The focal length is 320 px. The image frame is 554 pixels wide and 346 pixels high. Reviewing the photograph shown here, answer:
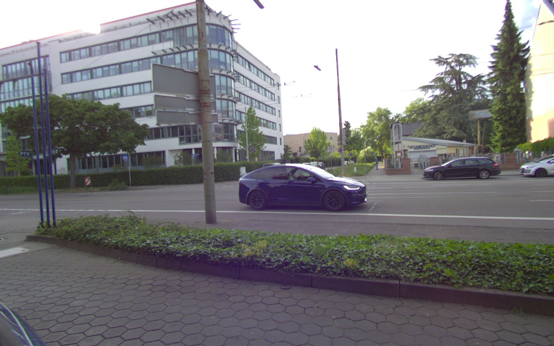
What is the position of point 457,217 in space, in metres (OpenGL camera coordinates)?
(5.11, -1.22, -9.18)

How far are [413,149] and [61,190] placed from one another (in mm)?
42078

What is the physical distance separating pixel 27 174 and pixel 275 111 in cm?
4545

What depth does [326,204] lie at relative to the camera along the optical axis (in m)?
11.2

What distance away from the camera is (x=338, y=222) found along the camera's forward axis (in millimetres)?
9479

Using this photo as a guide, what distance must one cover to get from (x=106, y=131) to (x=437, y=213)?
99.6 feet

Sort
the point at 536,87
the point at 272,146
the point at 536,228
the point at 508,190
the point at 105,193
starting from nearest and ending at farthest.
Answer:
the point at 536,228
the point at 508,190
the point at 105,193
the point at 536,87
the point at 272,146

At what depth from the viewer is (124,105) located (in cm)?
4425

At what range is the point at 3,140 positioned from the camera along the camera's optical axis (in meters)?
51.2

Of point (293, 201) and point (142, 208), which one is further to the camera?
point (142, 208)

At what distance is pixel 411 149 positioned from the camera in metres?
42.9

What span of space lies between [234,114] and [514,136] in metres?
35.1

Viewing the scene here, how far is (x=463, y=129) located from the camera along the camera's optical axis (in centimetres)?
6746

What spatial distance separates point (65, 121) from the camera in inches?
1181

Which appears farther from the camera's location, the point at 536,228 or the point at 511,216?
the point at 511,216

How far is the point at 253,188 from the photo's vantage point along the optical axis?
12277 millimetres

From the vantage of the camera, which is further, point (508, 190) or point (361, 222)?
point (508, 190)

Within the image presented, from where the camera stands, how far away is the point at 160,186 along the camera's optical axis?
33.6 metres

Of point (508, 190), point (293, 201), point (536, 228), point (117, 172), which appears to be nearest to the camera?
point (536, 228)

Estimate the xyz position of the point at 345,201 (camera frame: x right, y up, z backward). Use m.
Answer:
(2.39, -0.98, -11.36)

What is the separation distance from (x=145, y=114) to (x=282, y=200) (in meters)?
37.5

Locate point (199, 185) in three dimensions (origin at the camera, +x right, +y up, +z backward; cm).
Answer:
(-770, -116, -3189)

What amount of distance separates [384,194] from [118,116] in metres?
26.5
